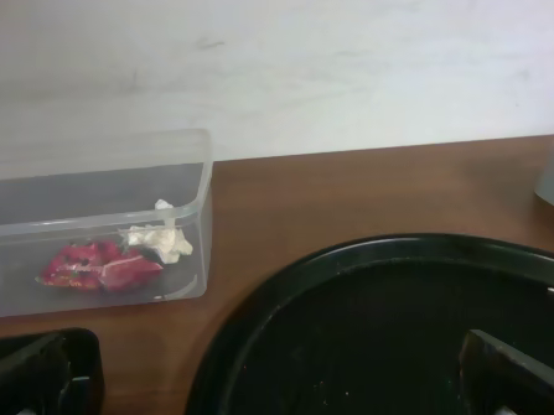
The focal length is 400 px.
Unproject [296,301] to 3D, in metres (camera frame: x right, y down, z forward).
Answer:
(0.017, 0.080, 0.342)

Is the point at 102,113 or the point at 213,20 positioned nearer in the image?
the point at 213,20

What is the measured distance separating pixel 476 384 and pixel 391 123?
0.565m

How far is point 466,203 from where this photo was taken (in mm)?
474

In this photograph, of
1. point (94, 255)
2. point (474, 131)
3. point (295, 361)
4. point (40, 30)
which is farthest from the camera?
point (474, 131)

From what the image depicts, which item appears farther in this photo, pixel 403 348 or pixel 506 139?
pixel 506 139

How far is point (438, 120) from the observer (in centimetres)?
61.8

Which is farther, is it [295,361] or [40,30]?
[40,30]

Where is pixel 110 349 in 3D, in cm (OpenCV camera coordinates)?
(-13.0, 11.1, 30.9)

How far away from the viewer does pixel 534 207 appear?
458 millimetres

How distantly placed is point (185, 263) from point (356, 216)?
216 mm

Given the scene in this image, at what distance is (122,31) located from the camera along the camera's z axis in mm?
522

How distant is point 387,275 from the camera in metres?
0.365

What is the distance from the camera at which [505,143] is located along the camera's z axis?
0.619 metres

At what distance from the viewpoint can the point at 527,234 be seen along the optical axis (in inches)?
16.32

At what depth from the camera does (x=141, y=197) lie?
476mm

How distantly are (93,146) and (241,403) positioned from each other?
18.43 inches

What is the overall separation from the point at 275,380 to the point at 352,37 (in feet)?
1.502

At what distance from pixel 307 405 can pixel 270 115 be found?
42.6 centimetres

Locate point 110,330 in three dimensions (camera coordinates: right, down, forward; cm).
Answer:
(-13.7, 10.1, 32.7)

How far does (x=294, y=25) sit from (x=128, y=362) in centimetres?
45.3

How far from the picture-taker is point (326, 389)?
269 mm

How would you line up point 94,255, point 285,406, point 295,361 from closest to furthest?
point 285,406
point 295,361
point 94,255
